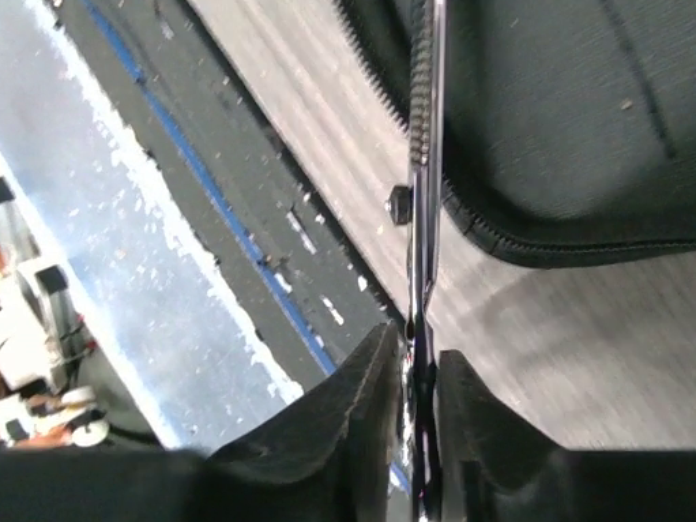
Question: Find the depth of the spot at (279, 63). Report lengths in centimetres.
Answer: 19.4cm.

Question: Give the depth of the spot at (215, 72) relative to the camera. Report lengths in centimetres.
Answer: 22.7cm.

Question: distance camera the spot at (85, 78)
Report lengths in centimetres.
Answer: 33.9cm.

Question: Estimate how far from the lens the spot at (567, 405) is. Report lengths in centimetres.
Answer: 15.3cm.

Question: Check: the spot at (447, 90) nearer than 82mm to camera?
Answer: No.

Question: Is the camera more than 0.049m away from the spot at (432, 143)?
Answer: Yes.

